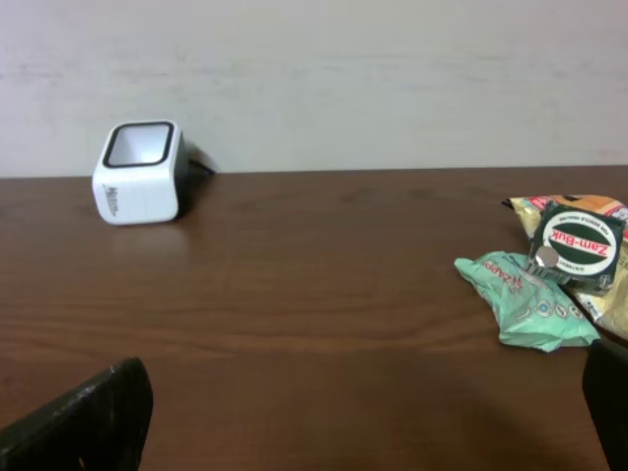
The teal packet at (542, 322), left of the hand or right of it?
right
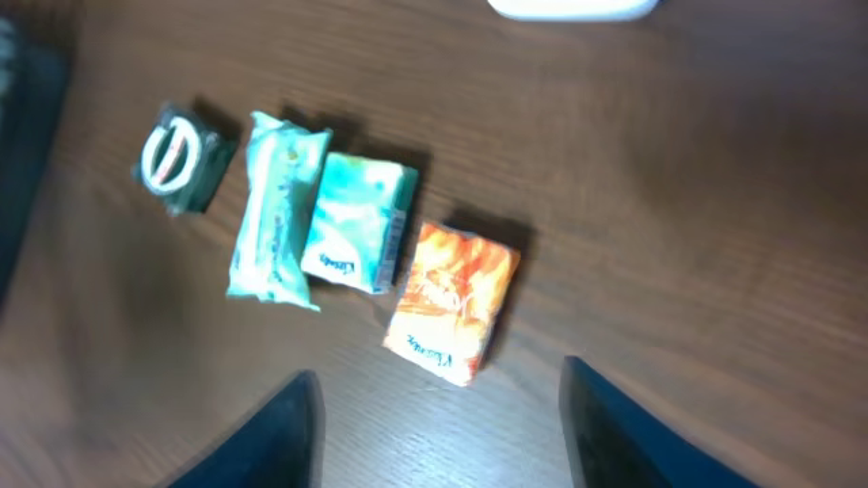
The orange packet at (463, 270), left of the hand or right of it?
right
